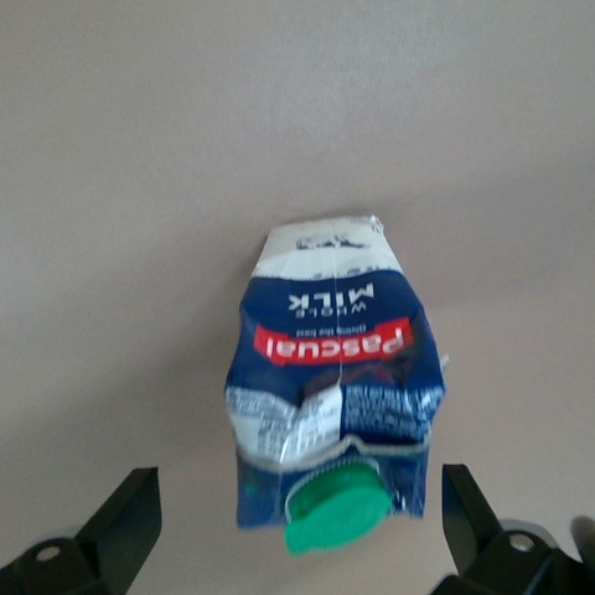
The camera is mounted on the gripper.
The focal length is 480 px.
How far off is the round green cap from the hand's fingertips? Tell me briefly.
Estimated at 2.5 centimeters.
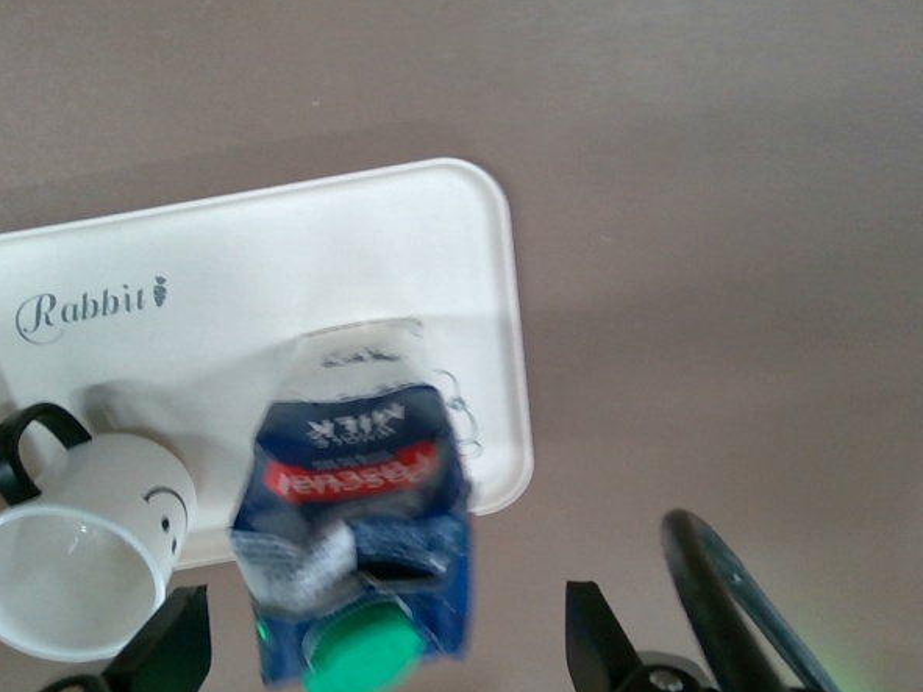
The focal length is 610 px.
How far off is the tray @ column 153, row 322 from the hand's fingertips? Tell me briefly.
Estimated at 24.1 centimeters.
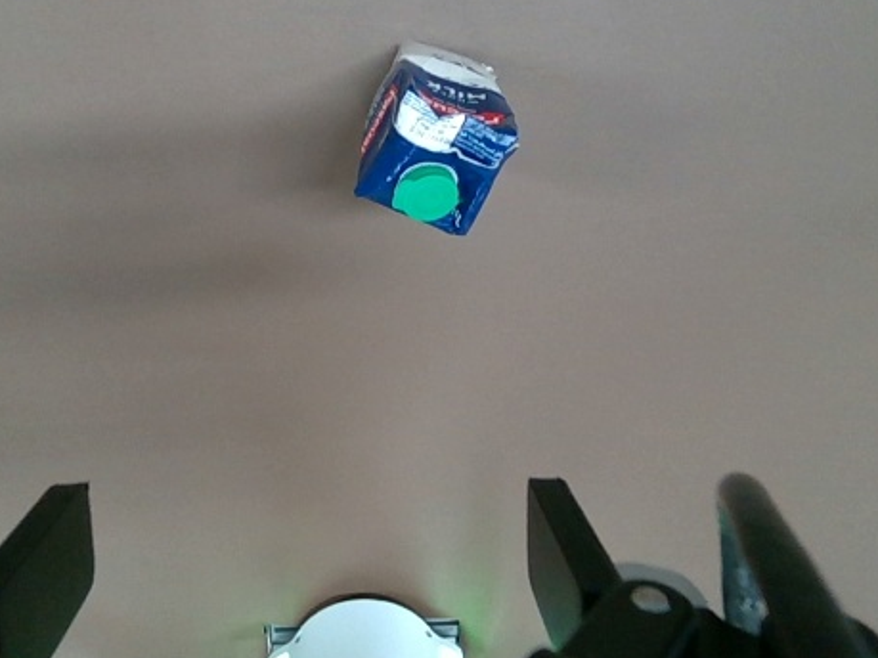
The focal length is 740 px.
How far off is the round green cap from the hand's fingertips? Tell me briefly.
Estimated at 23.8 centimeters.
